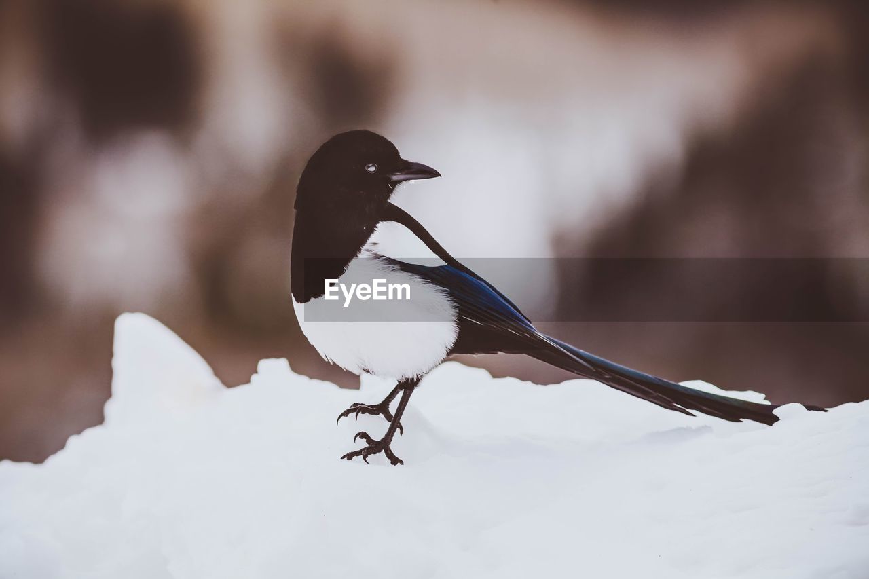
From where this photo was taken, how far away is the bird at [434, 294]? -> about 23.8 inches
